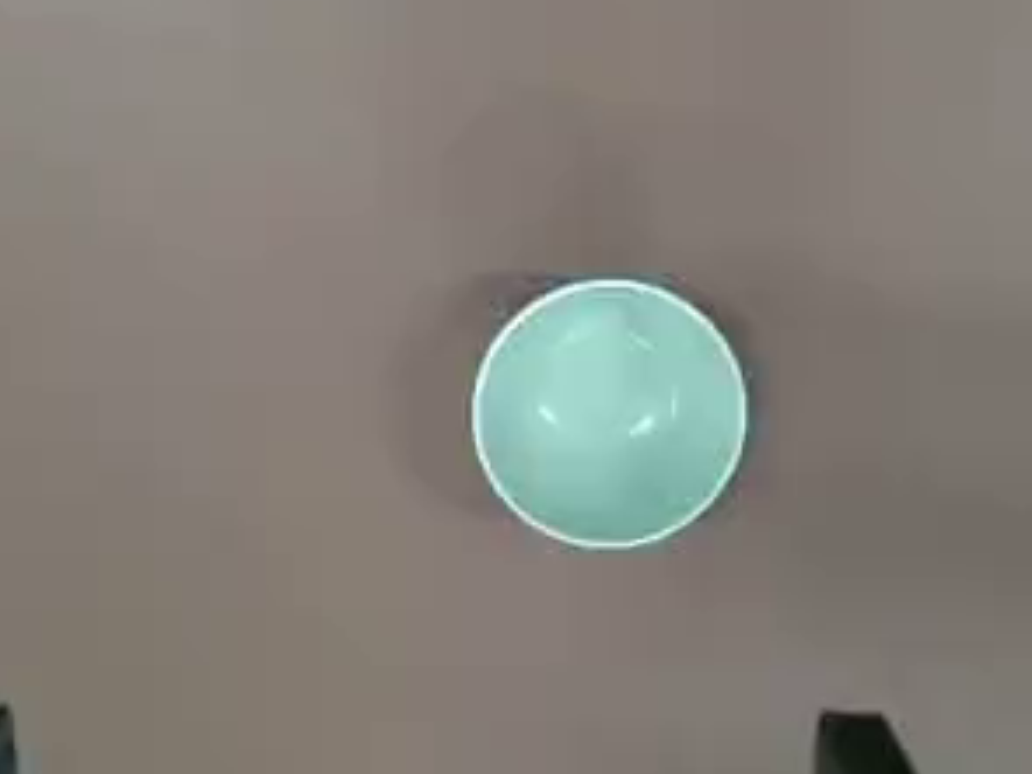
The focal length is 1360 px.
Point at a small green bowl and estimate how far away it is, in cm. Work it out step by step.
Position in the image: (610, 387)
Edges: (474, 415), (746, 415)
Span in pixels = 746 - 474 = 272 px
Real span ~ 12.3 cm
Distance from the camera = focal length * real span / span in pixels = 1360 * 12.3 / 272 = 61.5 cm
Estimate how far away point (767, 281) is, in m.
0.644
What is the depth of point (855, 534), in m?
0.658
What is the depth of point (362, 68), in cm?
63.2
